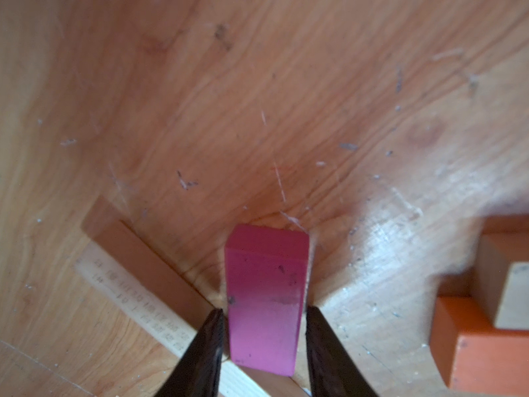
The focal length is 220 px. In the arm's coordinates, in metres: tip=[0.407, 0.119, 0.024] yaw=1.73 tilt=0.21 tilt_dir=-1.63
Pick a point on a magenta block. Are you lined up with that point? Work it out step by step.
Magenta block: at (264, 252)
Spot straight below the gripper: (268, 320)
Error right in the picture: about -0.001 m
Error up in the picture: about 0.039 m
Picture right, in the arm's axes = (cos(yaw), sin(yaw)) = (cos(1.73), sin(1.73)) = (-0.159, 0.987)
Picture up, in the arm's axes = (-sin(yaw), cos(yaw)) = (-0.987, -0.159)
Move = error right * picture right + error up * picture up = -0.001 * (-0.159, 0.987) + 0.039 * (-0.987, -0.159) = (-0.038, -0.007) m
Goal = tip + move = (0.407, 0.119) + (-0.038, -0.007) = (0.369, 0.112) m
Length of the move = sqrt((-0.038)^2 + (-0.007)^2) = 0.039 m
Lined up (within 0.02 m)? 0.039 >= 0.02, so no
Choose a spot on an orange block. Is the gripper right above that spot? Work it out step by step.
Orange block: at (487, 360)
Spot straight below the gripper: (268, 320)
Error right in the picture: about 0.074 m
Error up in the picture: about 0.009 m, ignoring height (the point only appears below the landing spot because of the viewpoint)
Picture right, in the arm's axes = (cos(yaw), sin(yaw)) = (cos(1.73), sin(1.73)) = (-0.159, 0.987)
Picture up, in the arm's axes = (-sin(yaw), cos(yaw)) = (-0.987, -0.159)
Move = error right * picture right + error up * picture up = 0.074 * (-0.159, 0.987) + 0.009 * (-0.987, -0.159) = (-0.021, 0.072) m
Goal = tip + move = (0.407, 0.119) + (-0.021, 0.072) = (0.386, 0.191) m
Length of the move = sqrt((-0.021)^2 + 0.072^2) = 0.075 m
Lined up (within 0.02 m)? 0.075 >= 0.02, so no
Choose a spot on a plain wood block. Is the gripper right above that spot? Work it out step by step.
Plain wood block: at (525, 275)
Spot straight below the gripper: (268, 320)
Error right in the picture: about 0.073 m
Error up in the picture: about 0.041 m
Picture right, in the arm's axes = (cos(yaw), sin(yaw)) = (cos(1.73), sin(1.73)) = (-0.159, 0.987)
Picture up, in the arm's axes = (-sin(yaw), cos(yaw)) = (-0.987, -0.159)
Move = error right * picture right + error up * picture up = 0.073 * (-0.159, 0.987) + 0.041 * (-0.987, -0.159) = (-0.052, 0.066) m
Goal = tip + move = (0.407, 0.119) + (-0.052, 0.066) = (0.355, 0.185) m
Length of the move = sqrt((-0.052)^2 + 0.066^2) = 0.084 m
Lined up (within 0.02 m)? 0.084 >= 0.02, so no
